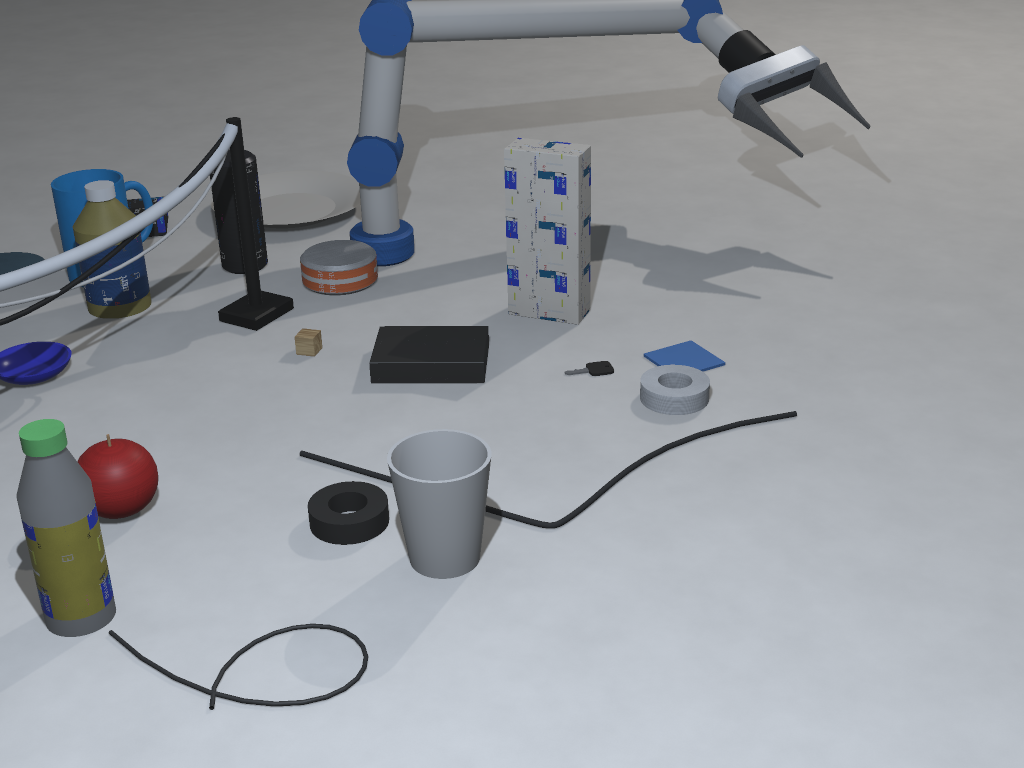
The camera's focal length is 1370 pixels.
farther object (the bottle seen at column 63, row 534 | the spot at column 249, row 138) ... the spot at column 249, row 138
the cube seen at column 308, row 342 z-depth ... 137 cm
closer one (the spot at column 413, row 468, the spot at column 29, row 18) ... the spot at column 413, row 468
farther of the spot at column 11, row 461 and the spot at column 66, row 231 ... the spot at column 66, row 231
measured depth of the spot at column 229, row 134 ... 136 cm
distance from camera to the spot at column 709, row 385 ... 126 cm
